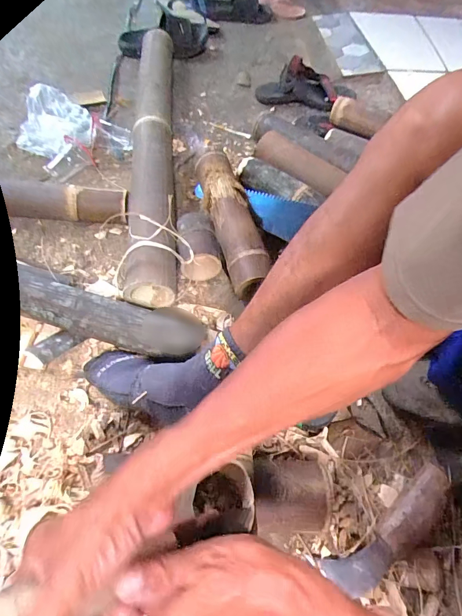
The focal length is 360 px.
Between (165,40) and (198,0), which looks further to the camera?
(198,0)

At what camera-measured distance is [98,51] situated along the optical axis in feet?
3.21

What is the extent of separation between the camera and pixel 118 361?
511mm

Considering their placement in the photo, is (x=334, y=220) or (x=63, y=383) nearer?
(x=334, y=220)

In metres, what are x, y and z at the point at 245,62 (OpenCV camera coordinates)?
(0.038, -0.652, 0.966)

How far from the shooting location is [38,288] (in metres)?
0.52

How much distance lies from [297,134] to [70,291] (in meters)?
0.58

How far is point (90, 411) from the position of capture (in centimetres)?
50.2

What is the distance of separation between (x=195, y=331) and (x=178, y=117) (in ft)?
2.10

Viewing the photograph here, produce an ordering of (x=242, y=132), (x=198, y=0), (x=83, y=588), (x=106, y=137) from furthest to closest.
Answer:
(x=198, y=0) → (x=242, y=132) → (x=106, y=137) → (x=83, y=588)

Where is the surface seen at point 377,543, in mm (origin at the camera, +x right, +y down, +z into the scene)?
(179, 288, 446)

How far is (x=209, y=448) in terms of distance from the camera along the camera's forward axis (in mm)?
278

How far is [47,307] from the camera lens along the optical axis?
508mm

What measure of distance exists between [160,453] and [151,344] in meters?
0.25

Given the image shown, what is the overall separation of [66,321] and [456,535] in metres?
0.58

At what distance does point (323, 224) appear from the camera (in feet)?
1.20

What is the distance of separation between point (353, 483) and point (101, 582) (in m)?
0.36

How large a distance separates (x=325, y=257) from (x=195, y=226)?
0.31m

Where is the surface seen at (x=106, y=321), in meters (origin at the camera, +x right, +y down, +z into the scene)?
(-0.174, 0.018, 0.509)

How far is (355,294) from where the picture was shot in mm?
275

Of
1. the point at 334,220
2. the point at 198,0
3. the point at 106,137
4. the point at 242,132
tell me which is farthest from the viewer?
the point at 198,0

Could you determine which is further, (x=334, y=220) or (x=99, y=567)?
(x=334, y=220)

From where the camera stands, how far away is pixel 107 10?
3.470 feet
